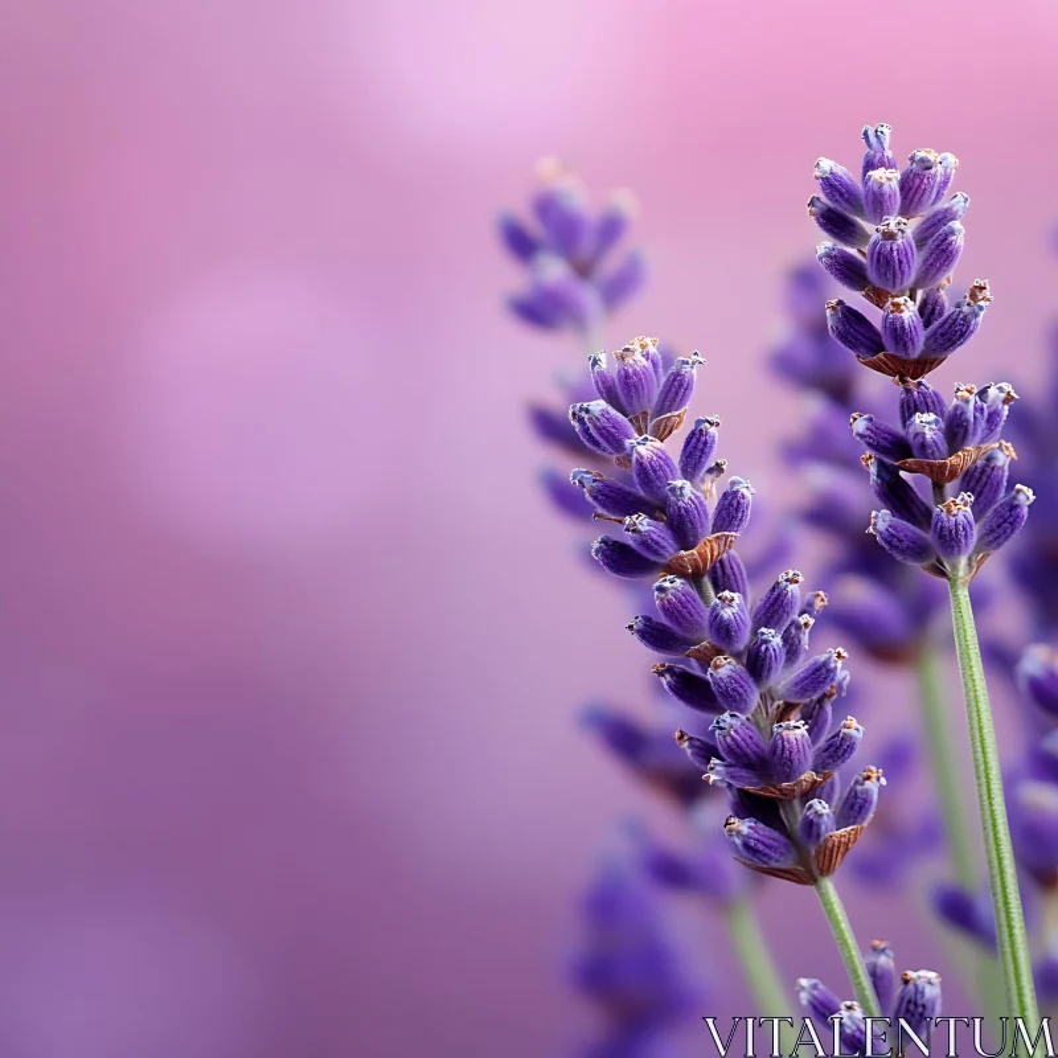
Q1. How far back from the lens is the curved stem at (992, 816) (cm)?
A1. 14.0 centimetres

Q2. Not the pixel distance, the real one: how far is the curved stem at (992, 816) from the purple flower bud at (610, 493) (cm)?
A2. 3.9 centimetres

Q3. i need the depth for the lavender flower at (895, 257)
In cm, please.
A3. 14.1 centimetres

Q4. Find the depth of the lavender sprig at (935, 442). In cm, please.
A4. 14.3 centimetres

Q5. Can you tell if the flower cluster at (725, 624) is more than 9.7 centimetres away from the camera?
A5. yep

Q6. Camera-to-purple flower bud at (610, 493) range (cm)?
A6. 14.5 centimetres

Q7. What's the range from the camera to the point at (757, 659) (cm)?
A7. 14.4 centimetres

